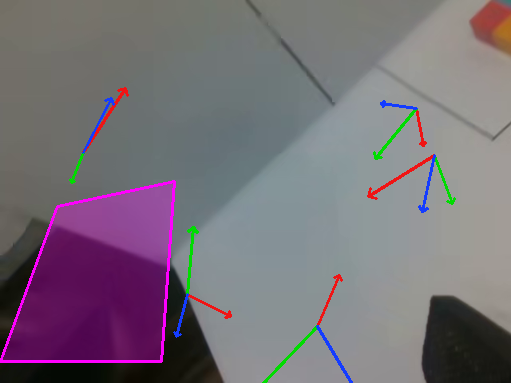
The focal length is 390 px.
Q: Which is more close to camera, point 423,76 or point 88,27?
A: point 88,27
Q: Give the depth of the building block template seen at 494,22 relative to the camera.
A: 532 mm
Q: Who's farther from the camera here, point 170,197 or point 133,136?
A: point 170,197
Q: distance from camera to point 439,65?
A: 591 mm
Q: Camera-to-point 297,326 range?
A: 570 mm
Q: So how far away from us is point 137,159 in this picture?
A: 602 mm
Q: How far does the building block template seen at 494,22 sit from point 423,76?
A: 110 mm
